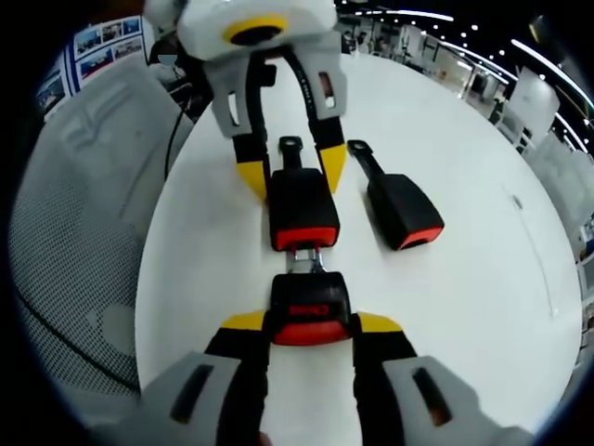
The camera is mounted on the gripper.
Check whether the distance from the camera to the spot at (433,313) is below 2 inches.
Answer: no
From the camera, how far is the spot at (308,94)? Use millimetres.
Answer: Somewhere near 113 millimetres.
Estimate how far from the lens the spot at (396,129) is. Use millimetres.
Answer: 277 millimetres, roughly.
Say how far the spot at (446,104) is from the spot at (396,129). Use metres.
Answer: Somewhere around 0.51 metres.
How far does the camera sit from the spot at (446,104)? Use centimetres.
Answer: Close to 47 centimetres.
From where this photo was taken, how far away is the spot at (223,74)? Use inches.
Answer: The camera is 4 inches from the spot at (223,74).
